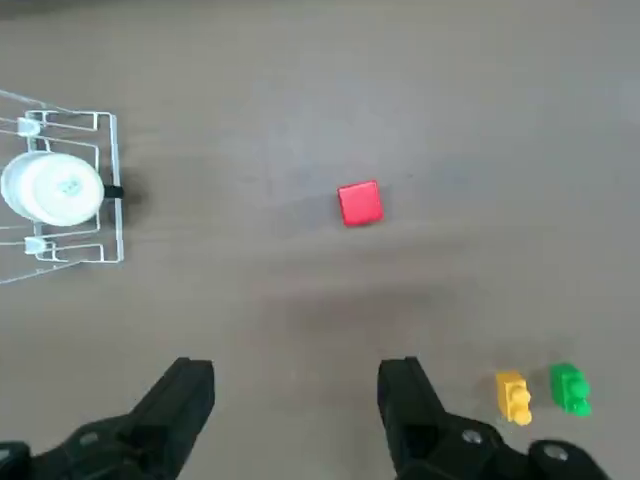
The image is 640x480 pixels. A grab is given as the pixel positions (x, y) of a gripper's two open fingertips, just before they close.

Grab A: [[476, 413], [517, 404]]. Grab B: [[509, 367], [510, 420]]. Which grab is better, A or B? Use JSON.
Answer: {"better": "B", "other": "finger_hits_object"}

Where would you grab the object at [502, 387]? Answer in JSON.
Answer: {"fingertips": [[488, 414], [530, 378]]}

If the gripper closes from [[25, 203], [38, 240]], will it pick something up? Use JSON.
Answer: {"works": false, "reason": "finger_hits_object"}

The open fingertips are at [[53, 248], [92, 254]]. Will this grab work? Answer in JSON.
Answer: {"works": false, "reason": "finger_hits_object"}

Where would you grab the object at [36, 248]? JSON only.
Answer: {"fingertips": [[45, 228], [51, 257]]}

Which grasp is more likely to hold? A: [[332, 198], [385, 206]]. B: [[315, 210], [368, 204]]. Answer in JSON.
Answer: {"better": "A", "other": "finger_hits_object"}

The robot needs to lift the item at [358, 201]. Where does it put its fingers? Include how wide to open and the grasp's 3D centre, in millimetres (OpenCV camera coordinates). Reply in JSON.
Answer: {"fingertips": [[332, 208], [385, 198]], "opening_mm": 71, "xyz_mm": [48, -54, 514]}

